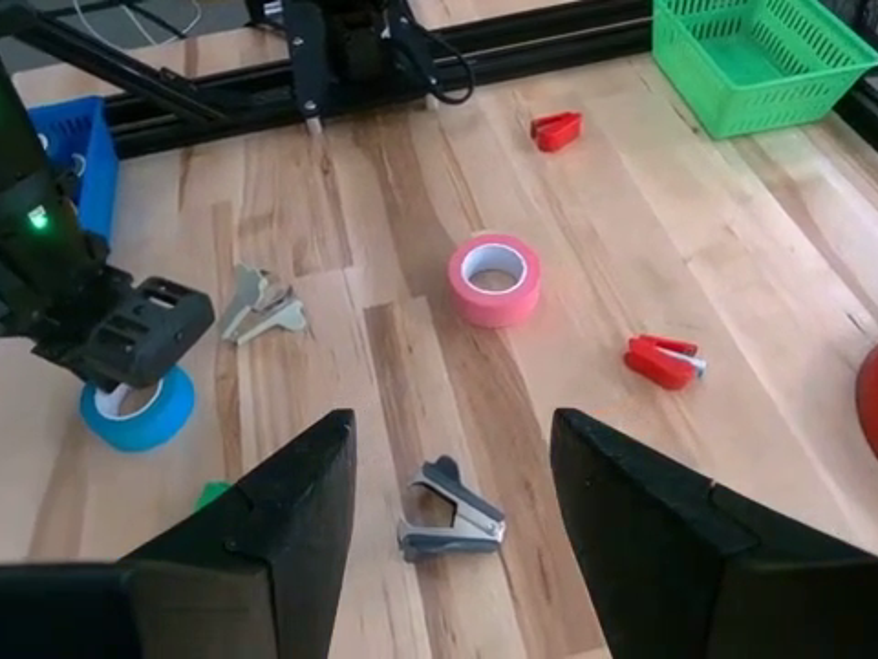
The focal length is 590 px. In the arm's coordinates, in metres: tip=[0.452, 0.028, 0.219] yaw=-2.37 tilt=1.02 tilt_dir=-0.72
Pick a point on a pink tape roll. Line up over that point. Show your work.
Pink tape roll: at (498, 253)
Going straight down, the gripper lands at: (492, 651)
Gap right in the image ≈ 0.026 m
Gap up in the image ≈ 0.236 m
Image right, in the arm's axes = (cos(yaw), sin(yaw)) = (cos(-2.37), sin(-2.37)) = (-0.717, -0.697)
Image up, in the arm's axes = (-sin(yaw), cos(yaw)) = (0.697, -0.717)
Move = gap right * image right + gap up * image up = 0.026 * (-0.717, -0.697) + 0.236 * (0.697, -0.717) = (0.146, -0.187) m
Target = tip + move = (0.452, 0.028) + (0.146, -0.187) = (0.598, -0.159) m
Distance to move = sqrt(0.146^2 + (-0.187)^2) = 0.237 m
Lined up before moving (within 0.02 m)? 0.237 >= 0.02, so no
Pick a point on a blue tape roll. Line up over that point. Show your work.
Blue tape roll: at (136, 431)
Going straight down, the gripper lands at: (492, 651)
Gap right in the image ≈ -0.200 m
Gap up in the image ≈ 0.117 m
Image right, in the arm's axes = (cos(yaw), sin(yaw)) = (cos(-2.37), sin(-2.37)) = (-0.717, -0.697)
Image up, in the arm's axes = (-sin(yaw), cos(yaw)) = (0.697, -0.717)
Move = gap right * image right + gap up * image up = -0.200 * (-0.717, -0.697) + 0.117 * (0.697, -0.717) = (0.225, 0.056) m
Target = tip + move = (0.452, 0.028) + (0.225, 0.056) = (0.677, 0.084) m
Distance to move = sqrt(0.225^2 + 0.056^2) = 0.232 m
Lined up before moving (within 0.02 m)? 0.232 >= 0.02, so no
